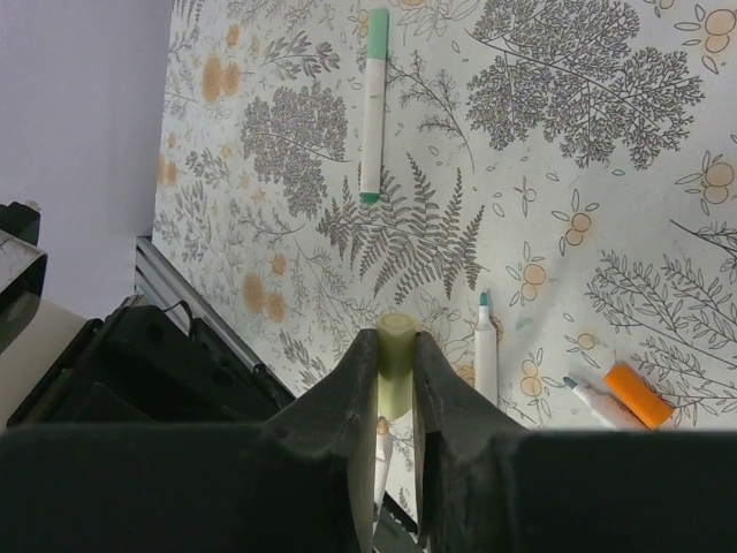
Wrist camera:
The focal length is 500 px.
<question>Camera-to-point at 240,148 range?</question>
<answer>47.8 centimeters</answer>
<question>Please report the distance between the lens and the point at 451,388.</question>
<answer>9.6 centimeters</answer>
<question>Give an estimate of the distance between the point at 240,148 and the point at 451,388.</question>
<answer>43.0 centimeters</answer>
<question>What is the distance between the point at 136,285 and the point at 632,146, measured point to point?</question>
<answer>67.5 centimeters</answer>
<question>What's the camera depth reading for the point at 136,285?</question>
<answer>72.1 centimeters</answer>
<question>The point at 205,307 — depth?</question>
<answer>55.9 centimeters</answer>
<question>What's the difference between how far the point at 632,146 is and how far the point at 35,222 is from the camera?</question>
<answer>5.0 centimeters</answer>
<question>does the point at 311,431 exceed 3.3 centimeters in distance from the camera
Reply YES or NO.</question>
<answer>YES</answer>
